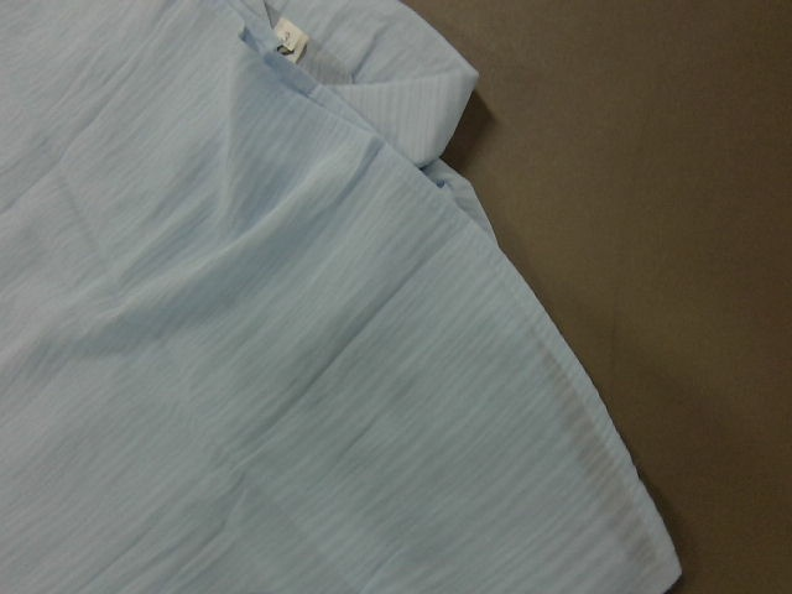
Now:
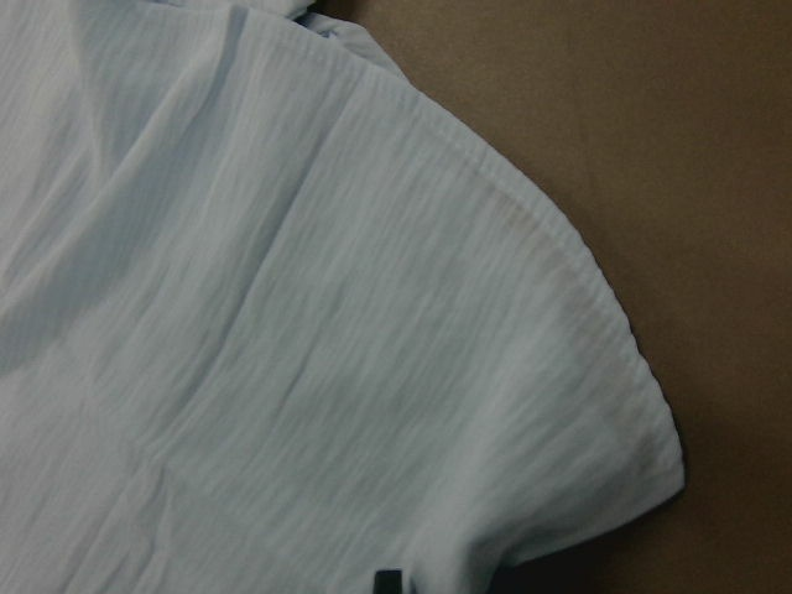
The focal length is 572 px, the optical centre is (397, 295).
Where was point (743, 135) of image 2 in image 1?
[715, 368]
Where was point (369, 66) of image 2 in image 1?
[470, 222]
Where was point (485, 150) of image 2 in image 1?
[542, 315]
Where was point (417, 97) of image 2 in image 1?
[501, 258]
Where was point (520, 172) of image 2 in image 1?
[563, 341]
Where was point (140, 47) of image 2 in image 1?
[279, 126]
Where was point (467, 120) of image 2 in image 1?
[533, 288]
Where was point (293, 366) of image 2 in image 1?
[363, 426]
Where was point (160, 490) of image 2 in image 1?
[236, 487]
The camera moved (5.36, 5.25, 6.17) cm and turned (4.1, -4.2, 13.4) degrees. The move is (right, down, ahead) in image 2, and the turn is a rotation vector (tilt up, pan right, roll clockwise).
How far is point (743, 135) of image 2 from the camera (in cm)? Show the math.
Match in image 1: (715, 368)
Lens distortion: small
Without the rotation = (715, 368) rotated by (-4.1, 4.2, -13.4) degrees = (788, 329)
Disparity in y = 329 - 135 = 194 px
Pixels from centre = 329 - 295 = 34 px
Depth = (focal length * move down - pixels from centre * move ahead) / disparity = (572 * 5.25 - 34 * 6.17) / 194 = (3003 - 209.78) / 194 = 2793.22 / 194 = 14.4 cm
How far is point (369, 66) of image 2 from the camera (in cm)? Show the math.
Match in image 1: (470, 222)
Lens distortion: small
Without the rotation = (470, 222) rotated by (-4.1, 4.2, -13.4) degrees = (498, 243)
Disparity in y = 243 - 66 = 177 px
Pixels from centre = 243 - 295 = -52 px
Depth = (focal length * move down - pixels from centre * move ahead) / disparity = (572 * 5.25 - (-52) * 6.17) / 177 = (3003 - (-320.84)) / 177 = 3323.84 / 177 = 18.8 cm
